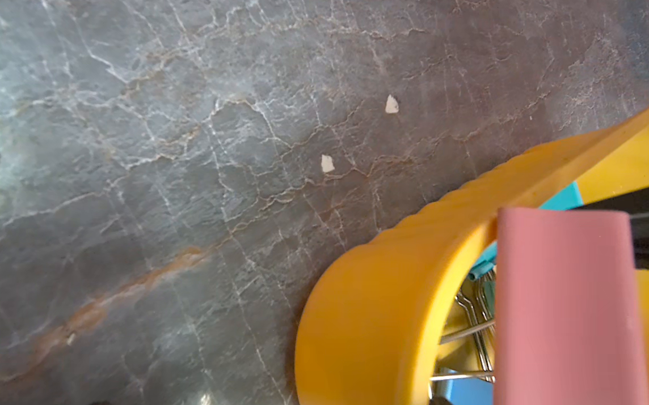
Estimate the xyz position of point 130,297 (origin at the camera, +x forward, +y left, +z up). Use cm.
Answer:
(10.9, 5.9, -2.7)

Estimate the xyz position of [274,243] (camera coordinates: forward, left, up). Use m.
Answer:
(0.142, 0.020, -0.014)

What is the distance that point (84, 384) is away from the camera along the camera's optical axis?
99 millimetres

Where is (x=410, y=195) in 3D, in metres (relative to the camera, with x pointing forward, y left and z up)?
(0.192, -0.040, 0.003)

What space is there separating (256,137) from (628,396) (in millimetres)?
116

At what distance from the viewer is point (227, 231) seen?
5.12 inches

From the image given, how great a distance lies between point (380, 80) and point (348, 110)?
0.083 ft

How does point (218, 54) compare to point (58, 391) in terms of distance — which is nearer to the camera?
point (58, 391)

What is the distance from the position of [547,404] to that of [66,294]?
11.7cm

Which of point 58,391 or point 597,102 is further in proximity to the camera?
point 597,102

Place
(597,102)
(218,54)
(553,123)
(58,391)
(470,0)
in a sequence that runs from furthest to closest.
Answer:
(597,102), (553,123), (470,0), (218,54), (58,391)

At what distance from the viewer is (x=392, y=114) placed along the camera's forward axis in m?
0.188

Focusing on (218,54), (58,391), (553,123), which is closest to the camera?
(58,391)

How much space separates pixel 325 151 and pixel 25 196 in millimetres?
107

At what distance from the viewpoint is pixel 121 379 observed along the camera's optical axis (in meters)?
0.106

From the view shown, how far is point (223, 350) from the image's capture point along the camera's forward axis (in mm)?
127

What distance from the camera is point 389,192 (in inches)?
7.21

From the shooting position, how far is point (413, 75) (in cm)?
19.9

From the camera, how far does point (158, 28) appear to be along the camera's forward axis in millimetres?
119

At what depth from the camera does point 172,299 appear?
117mm

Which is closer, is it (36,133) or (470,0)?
(36,133)

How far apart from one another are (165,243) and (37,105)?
52 millimetres

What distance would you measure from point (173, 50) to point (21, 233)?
0.070 meters
